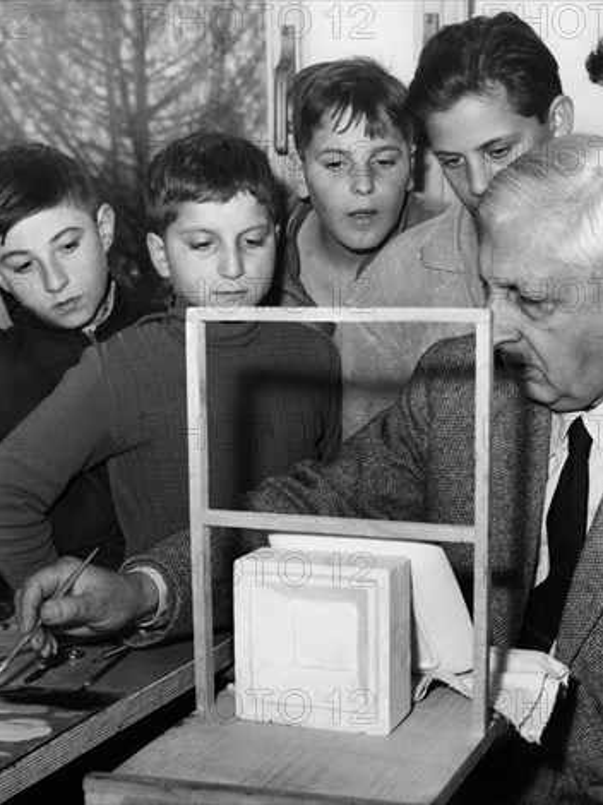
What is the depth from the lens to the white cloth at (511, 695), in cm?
181.5
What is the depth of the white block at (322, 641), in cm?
170.5
